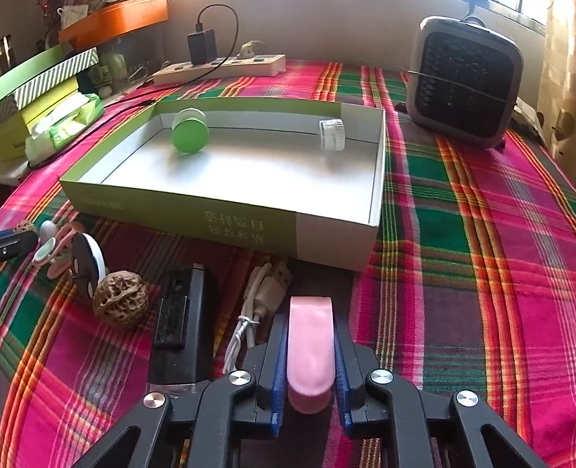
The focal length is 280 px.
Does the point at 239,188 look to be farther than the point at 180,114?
No

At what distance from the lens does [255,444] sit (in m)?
0.09

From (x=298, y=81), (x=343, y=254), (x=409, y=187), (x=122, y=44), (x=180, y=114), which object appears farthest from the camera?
(x=122, y=44)

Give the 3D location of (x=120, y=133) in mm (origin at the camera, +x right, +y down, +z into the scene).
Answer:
(-166, -102, 231)

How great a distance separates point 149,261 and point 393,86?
0.42 meters

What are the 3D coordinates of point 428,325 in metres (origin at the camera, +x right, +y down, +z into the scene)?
(0.070, 0.045, 0.123)

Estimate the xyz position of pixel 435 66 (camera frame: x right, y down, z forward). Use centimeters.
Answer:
(14.1, -17.0, 21.5)

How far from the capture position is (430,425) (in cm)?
5.7

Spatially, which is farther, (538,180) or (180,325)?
(538,180)

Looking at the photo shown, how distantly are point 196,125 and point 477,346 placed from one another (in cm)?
25.8

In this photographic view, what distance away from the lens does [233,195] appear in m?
0.20

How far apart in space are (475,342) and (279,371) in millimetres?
104

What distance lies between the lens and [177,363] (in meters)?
0.10

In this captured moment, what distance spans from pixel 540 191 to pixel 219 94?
417 mm

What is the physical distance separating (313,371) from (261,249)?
3.08 inches

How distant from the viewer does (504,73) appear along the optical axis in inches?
6.87

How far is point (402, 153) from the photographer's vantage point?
23.1cm

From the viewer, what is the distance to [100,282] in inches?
4.62

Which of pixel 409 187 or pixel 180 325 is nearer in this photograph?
pixel 180 325

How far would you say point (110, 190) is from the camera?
157mm

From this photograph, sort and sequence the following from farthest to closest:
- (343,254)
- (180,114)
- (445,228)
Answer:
(180,114), (445,228), (343,254)

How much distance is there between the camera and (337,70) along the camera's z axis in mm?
441

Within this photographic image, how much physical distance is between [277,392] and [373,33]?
60.5 centimetres
